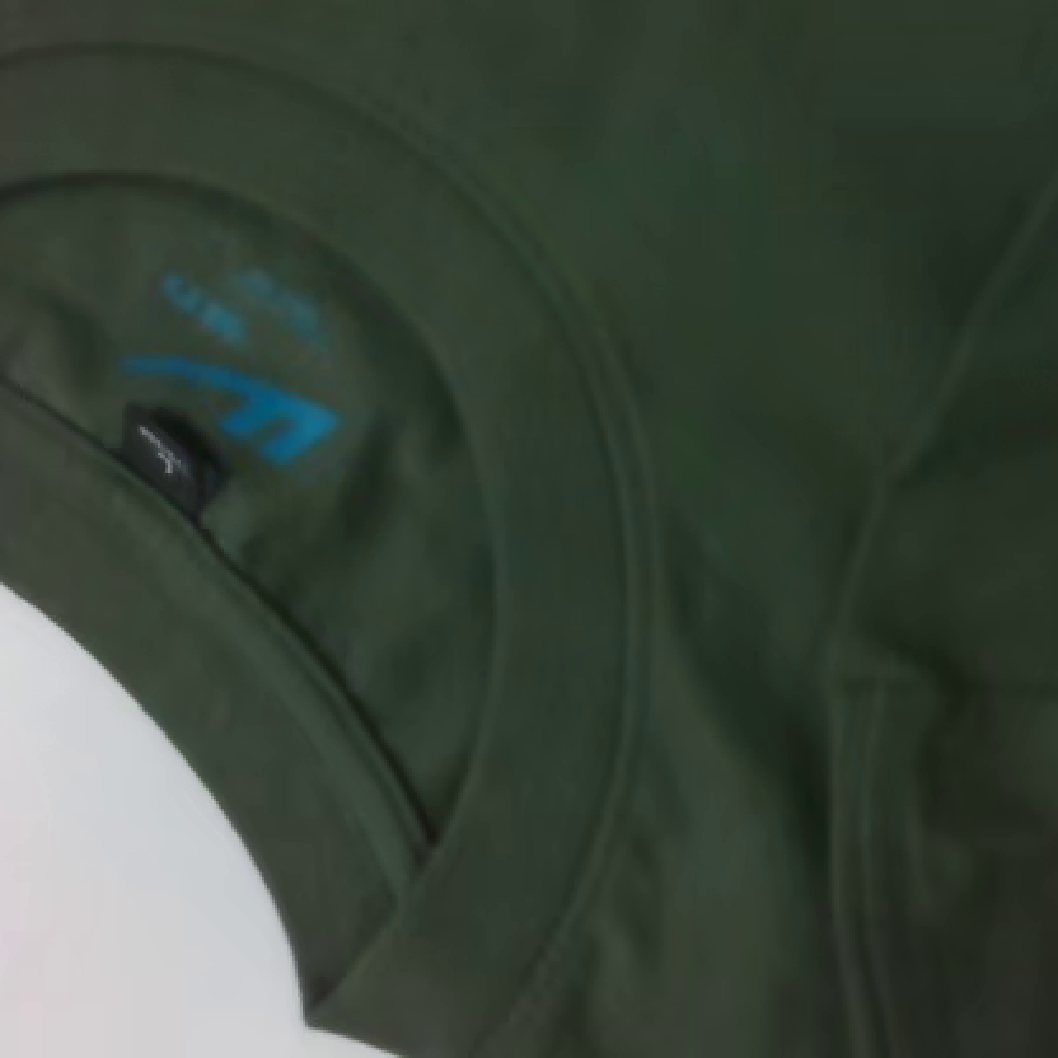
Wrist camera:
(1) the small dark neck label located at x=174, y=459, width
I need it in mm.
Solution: Roughly 11 mm
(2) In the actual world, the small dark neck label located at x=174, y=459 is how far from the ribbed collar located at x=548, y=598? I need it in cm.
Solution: Roughly 6.3 cm
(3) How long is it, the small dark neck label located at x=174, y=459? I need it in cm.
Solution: Roughly 2.0 cm
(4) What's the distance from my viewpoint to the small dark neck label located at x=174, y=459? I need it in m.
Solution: Roughly 0.240 m
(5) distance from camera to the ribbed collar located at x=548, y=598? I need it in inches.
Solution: Roughly 9.0 in
